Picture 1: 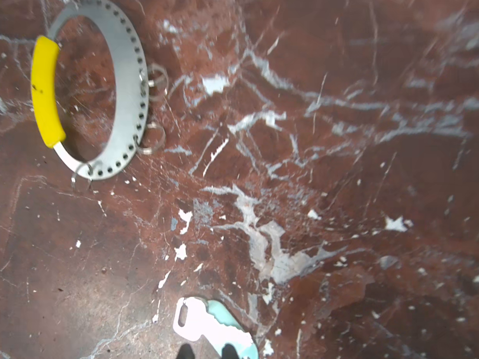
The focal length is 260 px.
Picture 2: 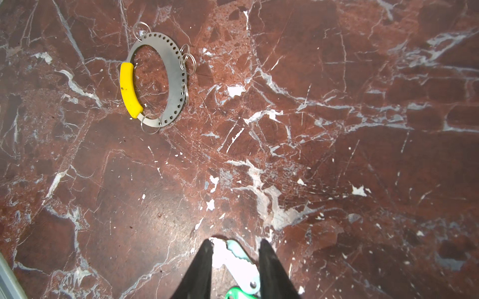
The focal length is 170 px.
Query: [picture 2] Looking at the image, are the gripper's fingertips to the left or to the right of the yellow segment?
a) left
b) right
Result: b) right
